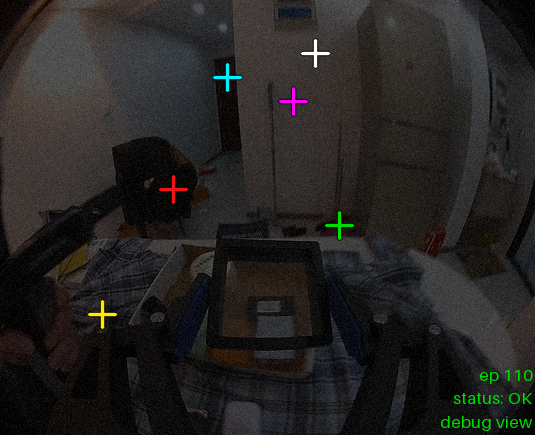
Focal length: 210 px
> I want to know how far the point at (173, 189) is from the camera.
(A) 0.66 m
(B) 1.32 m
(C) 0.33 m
(B)
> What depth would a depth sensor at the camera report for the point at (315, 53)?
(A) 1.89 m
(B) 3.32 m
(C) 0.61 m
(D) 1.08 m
(D)
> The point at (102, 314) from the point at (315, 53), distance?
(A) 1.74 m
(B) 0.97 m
(A)
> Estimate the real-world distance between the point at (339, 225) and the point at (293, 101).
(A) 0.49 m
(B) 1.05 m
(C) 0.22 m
(B)
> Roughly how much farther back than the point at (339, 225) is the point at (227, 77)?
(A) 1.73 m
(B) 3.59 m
(A)
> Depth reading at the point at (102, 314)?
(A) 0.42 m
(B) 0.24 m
(B)
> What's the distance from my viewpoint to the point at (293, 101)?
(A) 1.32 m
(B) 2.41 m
(A)
